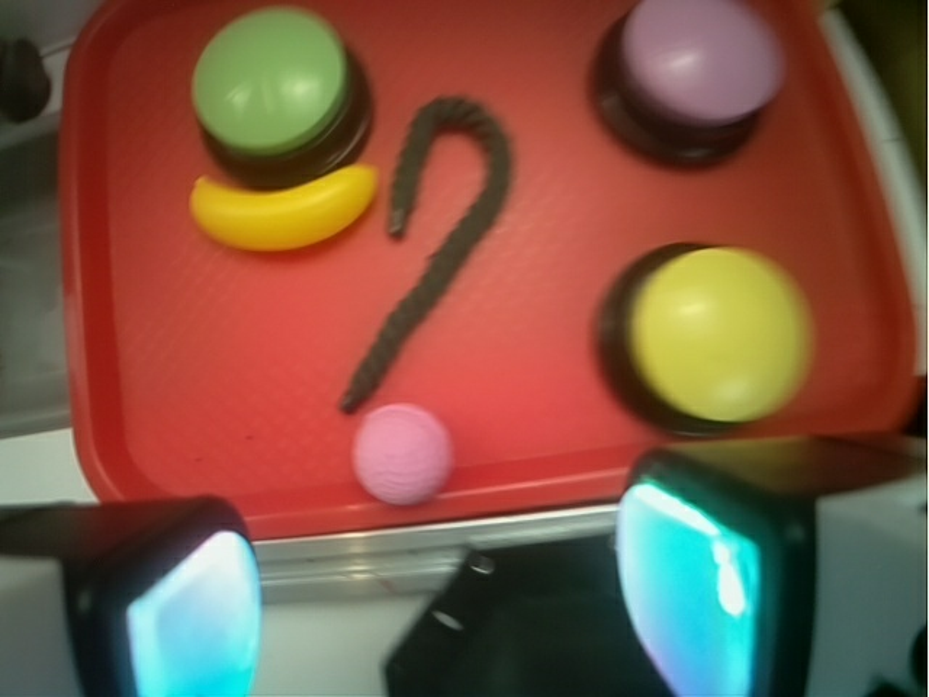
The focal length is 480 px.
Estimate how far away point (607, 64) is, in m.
0.23
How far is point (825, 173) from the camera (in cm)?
23.4
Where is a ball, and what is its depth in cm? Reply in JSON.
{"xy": [402, 453], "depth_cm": 19.1}
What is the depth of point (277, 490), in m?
0.22
